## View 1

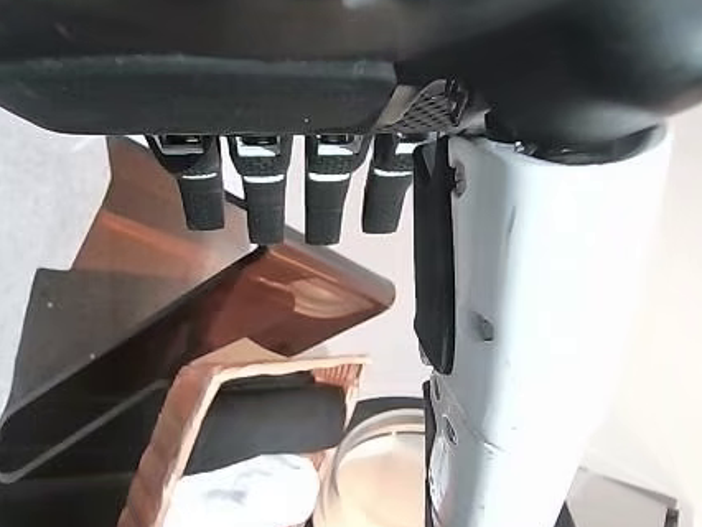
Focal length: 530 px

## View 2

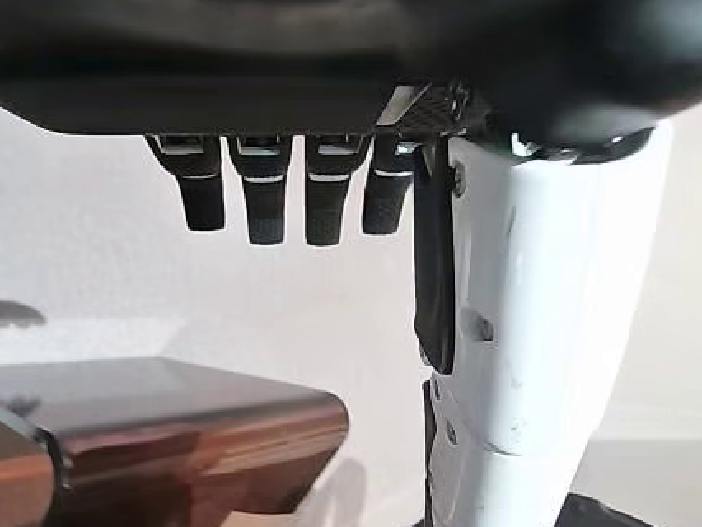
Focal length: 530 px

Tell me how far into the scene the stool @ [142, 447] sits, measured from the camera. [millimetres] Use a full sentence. In this image, the depth of the stool @ [142, 447] is roughly 330 millimetres.
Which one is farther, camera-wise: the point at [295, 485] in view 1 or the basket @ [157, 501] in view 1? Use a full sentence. For the point at [295, 485] in view 1 versus the basket @ [157, 501] in view 1, the deeper object is the point at [295, 485] in view 1.
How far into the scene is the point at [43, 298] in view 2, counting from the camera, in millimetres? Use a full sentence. The distance between the lens and the point at [43, 298] in view 2 is 627 millimetres.
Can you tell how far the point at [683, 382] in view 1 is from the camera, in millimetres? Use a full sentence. The camera's distance to the point at [683, 382] in view 1 comes out to 1648 millimetres.
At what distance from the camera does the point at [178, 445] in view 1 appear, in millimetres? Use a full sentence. The point at [178, 445] in view 1 has a depth from the camera of 439 millimetres.
